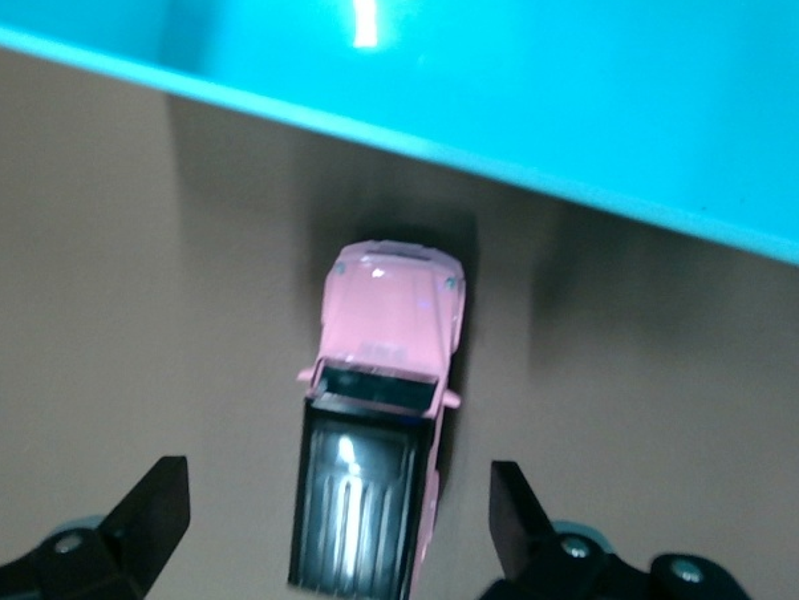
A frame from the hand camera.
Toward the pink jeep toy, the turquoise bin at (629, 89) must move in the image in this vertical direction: down.
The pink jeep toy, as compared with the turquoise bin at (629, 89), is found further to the left in the image.
